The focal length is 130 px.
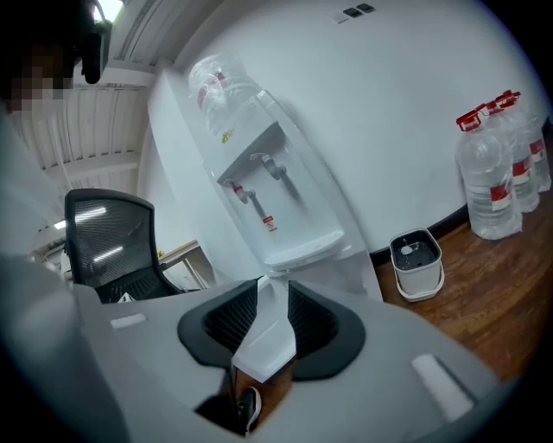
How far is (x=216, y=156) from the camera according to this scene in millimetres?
332

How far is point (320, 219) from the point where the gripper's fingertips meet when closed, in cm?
22.6

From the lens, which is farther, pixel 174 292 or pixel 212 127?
pixel 174 292

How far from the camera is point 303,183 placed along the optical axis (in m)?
0.292

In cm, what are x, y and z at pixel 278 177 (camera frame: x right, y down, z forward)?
(0.6, -8.7, 27.4)

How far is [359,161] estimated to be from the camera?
500 millimetres

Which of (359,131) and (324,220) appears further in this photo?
(359,131)

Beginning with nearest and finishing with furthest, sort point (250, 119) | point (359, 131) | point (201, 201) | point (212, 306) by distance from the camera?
point (212, 306)
point (250, 119)
point (359, 131)
point (201, 201)

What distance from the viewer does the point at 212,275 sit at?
4.910 ft

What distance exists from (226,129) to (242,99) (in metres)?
0.138

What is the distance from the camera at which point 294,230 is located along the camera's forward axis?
338mm

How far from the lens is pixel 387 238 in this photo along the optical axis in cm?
53.5

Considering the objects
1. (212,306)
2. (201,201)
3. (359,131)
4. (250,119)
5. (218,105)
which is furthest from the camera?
(201,201)

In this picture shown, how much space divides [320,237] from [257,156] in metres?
0.239

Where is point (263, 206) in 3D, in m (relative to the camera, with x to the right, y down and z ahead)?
(-0.033, -0.033, 0.358)

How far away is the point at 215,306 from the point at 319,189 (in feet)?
0.901

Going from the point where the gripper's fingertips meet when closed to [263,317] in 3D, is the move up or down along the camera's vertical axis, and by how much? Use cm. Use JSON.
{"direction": "down", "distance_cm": 28.2}

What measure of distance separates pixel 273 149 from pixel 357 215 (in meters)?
0.515

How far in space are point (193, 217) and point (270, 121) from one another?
847mm

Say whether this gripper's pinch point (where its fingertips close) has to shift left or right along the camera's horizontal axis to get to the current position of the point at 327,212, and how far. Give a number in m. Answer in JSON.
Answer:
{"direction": "right", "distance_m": 0.125}

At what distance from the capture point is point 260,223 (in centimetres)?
37.9

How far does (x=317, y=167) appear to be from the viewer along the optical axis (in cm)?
24.5

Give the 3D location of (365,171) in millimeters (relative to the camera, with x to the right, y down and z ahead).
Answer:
(407, -209, 502)

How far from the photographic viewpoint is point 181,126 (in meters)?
0.668

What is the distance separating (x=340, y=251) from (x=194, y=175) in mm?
858

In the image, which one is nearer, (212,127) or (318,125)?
(212,127)

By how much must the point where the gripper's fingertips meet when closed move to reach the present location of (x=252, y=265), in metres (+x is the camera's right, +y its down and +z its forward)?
(-0.122, 0.209, 0.588)
